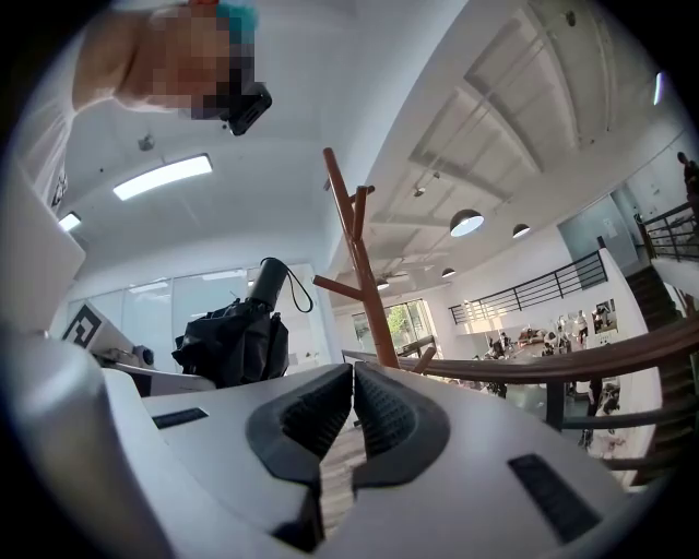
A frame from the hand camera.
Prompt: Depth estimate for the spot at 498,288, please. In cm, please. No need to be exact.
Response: 426 centimeters.

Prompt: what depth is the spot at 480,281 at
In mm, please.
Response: 4840 millimeters.

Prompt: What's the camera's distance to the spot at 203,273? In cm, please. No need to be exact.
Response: 181 centimeters.

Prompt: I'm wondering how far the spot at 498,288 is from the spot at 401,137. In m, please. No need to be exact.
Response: 5.75 meters.

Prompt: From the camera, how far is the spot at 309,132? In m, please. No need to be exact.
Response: 1.66 meters.

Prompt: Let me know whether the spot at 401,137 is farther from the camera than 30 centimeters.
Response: Yes.

